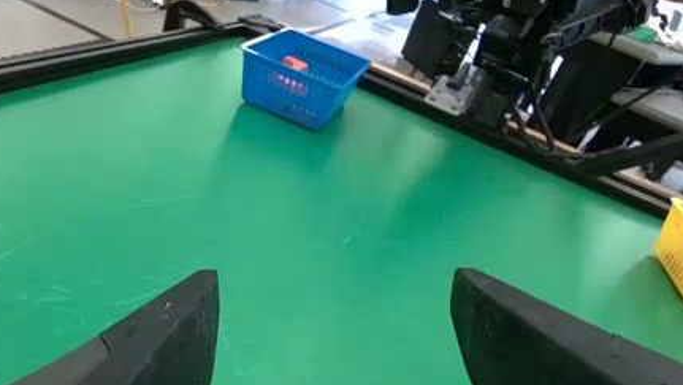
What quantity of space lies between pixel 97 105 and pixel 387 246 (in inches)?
10.87

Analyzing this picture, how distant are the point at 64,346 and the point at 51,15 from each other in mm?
3067

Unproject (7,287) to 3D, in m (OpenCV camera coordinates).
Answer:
(-0.171, 0.048, 0.242)

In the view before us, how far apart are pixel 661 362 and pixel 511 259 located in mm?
396

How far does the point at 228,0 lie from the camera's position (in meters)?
4.06

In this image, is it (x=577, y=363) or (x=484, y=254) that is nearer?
(x=577, y=363)

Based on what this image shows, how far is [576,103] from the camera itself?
0.97m

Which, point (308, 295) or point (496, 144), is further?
point (496, 144)

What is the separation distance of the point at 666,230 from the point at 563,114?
49.8cm

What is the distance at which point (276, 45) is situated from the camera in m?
0.60

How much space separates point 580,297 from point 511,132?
0.32 m

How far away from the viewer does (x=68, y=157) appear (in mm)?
352

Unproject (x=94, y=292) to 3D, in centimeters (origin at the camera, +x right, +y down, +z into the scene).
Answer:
(-13.2, 5.3, 26.0)

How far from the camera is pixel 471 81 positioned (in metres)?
0.71

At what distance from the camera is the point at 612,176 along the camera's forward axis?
69.5 cm

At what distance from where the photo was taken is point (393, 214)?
0.45 metres

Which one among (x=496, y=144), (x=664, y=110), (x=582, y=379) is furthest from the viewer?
(x=664, y=110)

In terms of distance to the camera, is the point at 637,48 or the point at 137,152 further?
the point at 637,48

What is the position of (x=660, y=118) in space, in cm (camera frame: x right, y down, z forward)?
(51.7, -12.1, 90.1)

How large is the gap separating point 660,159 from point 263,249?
55.1cm

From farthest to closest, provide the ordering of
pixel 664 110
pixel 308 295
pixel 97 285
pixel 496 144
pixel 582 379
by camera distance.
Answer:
pixel 664 110
pixel 496 144
pixel 308 295
pixel 97 285
pixel 582 379

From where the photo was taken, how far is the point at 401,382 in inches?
11.28

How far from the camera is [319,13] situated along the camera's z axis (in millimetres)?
4518
